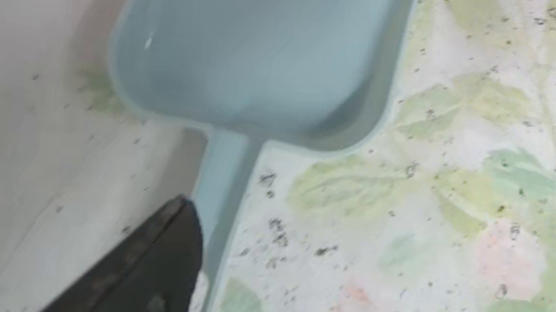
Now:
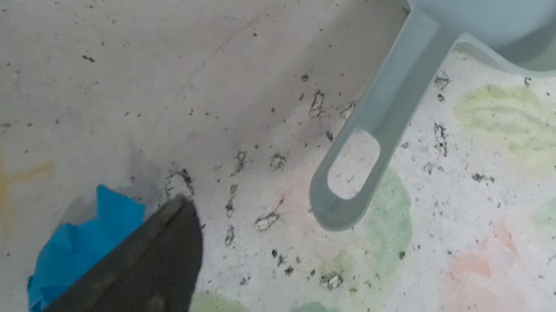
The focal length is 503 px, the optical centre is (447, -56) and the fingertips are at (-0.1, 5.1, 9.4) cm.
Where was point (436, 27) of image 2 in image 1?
[244, 140]
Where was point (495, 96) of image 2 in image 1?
[322, 172]
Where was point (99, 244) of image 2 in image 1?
out of view
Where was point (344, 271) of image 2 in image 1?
out of view
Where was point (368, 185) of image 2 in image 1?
out of view
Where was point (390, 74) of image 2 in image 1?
[206, 202]
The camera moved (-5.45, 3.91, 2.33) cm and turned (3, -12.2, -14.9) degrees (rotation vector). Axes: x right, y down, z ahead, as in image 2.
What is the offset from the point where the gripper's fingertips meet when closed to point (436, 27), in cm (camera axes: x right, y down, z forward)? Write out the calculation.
Match in image 1: (244, 140)
Lens distortion: small
With the camera's turn undone = (244, 140) rotated by (-3, 12.2, 14.9) degrees = (313, 113)
Shift in x = 313 − 436 = -123 px
Pixels from centre = 313 − 447 = -134 px
Depth = (focal length × move right − pixels from centre × move ahead) / shift = (503 × (-5.45) − (-134) × 2.33) / (-123) = (-2741.35 − (-312.22)) / (-123) = -2429.13 / (-123) = 19.7 cm
Right of the camera ≈ -0.4 cm
Down from the camera ≈ 3.1 cm
From the fingertips = (right, down, depth) − fingertips = (-0.4, 3.1, 19.7) − (-0.1, 5.1, 9.4) = (-0.3, -2.0, 10.3) cm
Between the fingers? no
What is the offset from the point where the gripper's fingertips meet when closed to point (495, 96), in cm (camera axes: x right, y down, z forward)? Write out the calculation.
Match in image 1: (322, 172)
Lens distortion: small
With the camera's turn undone = (322, 172) rotated by (-3, 12.2, 14.9) degrees = (373, 168)
Shift in x = 373 − 495 = -122 px
Pixels from centre = 373 − 447 = -74 px
Depth = (focal length × move right − pixels from centre × move ahead) / shift = (503 × (-5.45) − (-74) × 2.33) / (-122) = (-2741.35 − (-172.42)) / (-122) = -2568.93 / (-122) = 21.1 cm
Right of the camera ≈ 2.0 cm
Down from the camera ≈ 6.0 cm
From the fingertips = (right, down, depth) − fingertips = (2.0, 6.0, 21.1) − (-0.1, 5.1, 9.4) = (2.1, 0.9, 11.7) cm
Between the fingers? no
